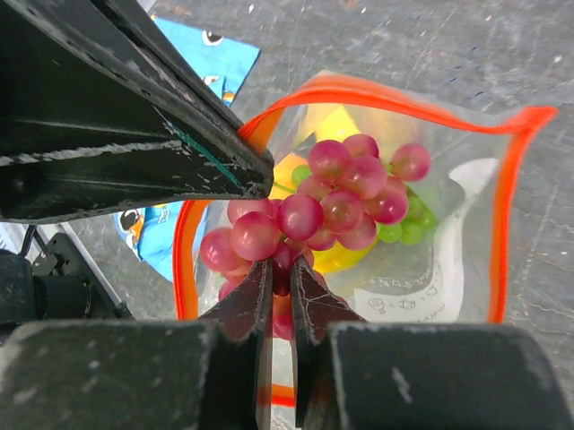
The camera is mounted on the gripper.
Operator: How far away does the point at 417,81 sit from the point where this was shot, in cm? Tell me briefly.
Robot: From the lens, the point at 417,81 is about 34.0 centimetres away.
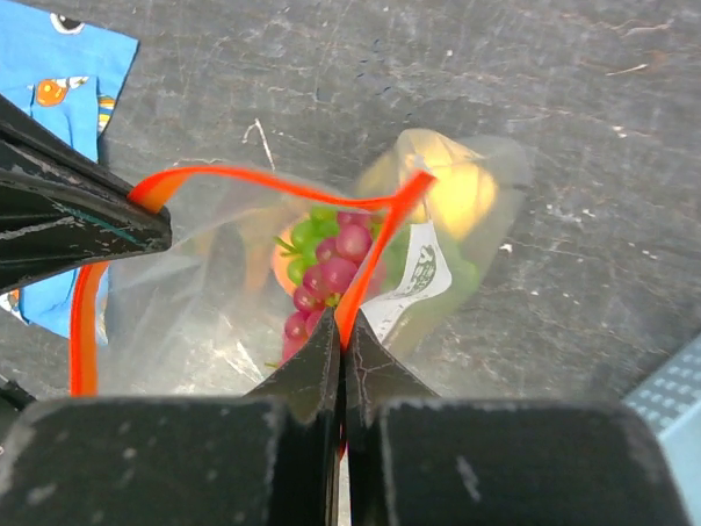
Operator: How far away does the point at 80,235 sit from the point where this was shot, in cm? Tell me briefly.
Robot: From the lens, the point at 80,235 is about 14.4 centimetres away.
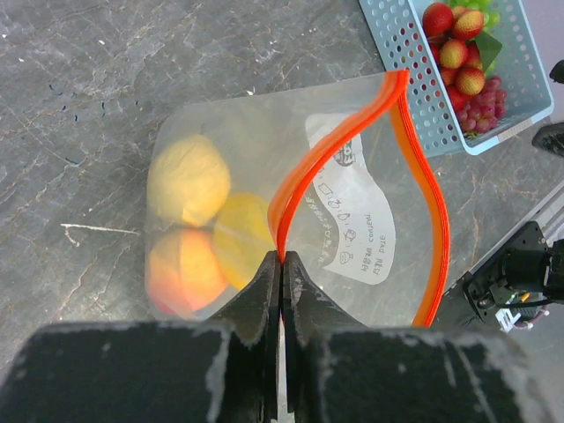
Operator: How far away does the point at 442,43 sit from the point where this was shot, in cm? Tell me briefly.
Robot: From the lens, the point at 442,43 is about 47.0 centimetres away.
